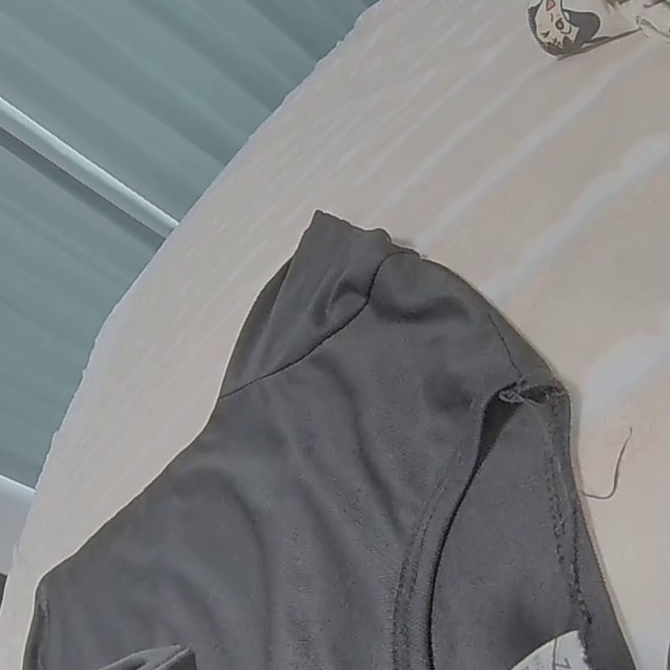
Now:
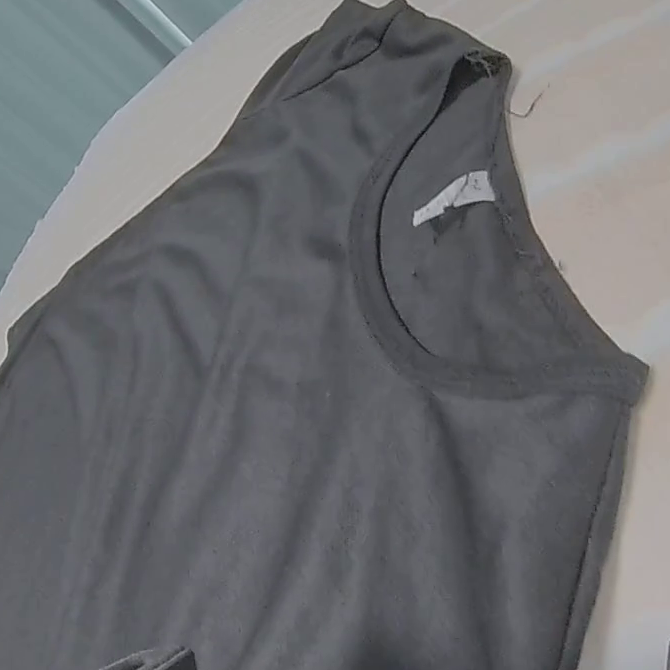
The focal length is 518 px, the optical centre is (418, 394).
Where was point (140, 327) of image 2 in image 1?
out of view
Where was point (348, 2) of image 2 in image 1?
[319, 218]
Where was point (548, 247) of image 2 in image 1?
out of view
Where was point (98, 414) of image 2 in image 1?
out of view
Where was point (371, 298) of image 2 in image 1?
out of view
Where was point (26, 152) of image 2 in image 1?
[36, 349]
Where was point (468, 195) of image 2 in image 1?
out of view
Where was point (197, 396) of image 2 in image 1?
out of view
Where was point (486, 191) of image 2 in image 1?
out of view
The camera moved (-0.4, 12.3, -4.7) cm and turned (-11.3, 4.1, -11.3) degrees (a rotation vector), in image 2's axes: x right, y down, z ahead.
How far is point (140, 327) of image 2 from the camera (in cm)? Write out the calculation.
In image 1: out of view, so can't triangulate
Estimated depth: about 29.5 cm
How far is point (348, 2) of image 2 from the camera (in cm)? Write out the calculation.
In image 1: (319, 218)
Lens distortion: too large to triangulate
Estimated depth: about 37.0 cm
